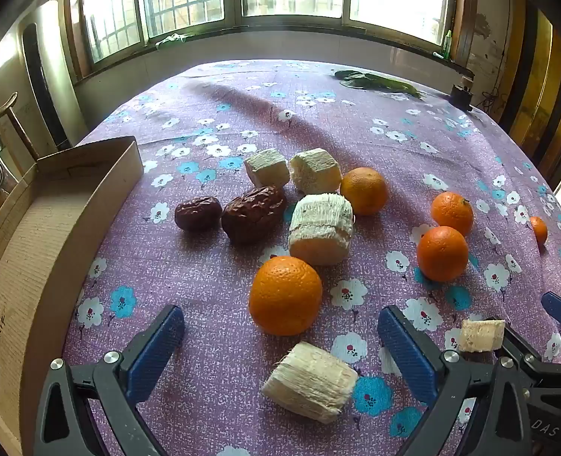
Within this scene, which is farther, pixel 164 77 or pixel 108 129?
pixel 164 77

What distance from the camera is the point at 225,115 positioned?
26.5 cm

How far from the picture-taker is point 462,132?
28.1 cm

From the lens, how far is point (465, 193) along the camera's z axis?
17.4 centimetres

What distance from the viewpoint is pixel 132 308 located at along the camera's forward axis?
0.109 meters

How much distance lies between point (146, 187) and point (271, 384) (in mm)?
184

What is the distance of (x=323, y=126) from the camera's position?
0.236m

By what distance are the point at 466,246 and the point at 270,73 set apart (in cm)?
47.6

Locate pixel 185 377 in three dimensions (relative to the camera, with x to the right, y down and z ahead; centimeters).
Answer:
(-4.7, 7.2, 8.8)

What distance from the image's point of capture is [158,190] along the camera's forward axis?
17.5 cm

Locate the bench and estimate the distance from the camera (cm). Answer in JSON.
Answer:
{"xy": [357, 137], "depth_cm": 22.3}

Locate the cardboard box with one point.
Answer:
(39, 226)

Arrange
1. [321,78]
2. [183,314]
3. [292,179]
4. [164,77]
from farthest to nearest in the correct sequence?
1. [164,77]
2. [321,78]
3. [292,179]
4. [183,314]

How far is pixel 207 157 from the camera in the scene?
199 mm

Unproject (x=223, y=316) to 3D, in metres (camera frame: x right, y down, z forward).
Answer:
(-0.030, 0.045, 0.110)

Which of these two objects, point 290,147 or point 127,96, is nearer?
point 290,147

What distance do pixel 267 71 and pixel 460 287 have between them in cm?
52.2

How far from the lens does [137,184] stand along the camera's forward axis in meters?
0.182

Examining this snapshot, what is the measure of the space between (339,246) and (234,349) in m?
0.073
